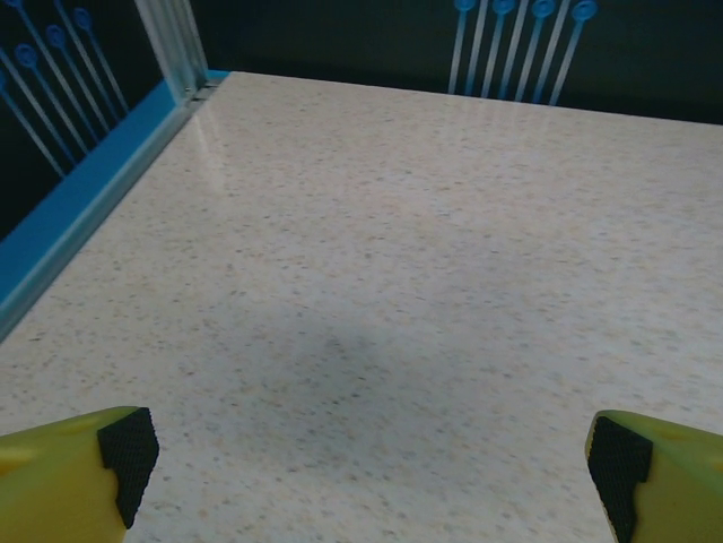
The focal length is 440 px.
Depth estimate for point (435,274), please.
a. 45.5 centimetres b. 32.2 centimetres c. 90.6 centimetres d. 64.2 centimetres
b
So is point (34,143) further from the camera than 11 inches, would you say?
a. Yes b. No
a
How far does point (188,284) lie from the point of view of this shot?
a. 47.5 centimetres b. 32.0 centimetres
b
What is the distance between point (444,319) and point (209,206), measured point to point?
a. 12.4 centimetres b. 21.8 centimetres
b
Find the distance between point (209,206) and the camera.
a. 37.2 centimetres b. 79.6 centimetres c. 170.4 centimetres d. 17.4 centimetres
a
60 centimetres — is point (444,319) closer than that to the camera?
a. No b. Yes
b
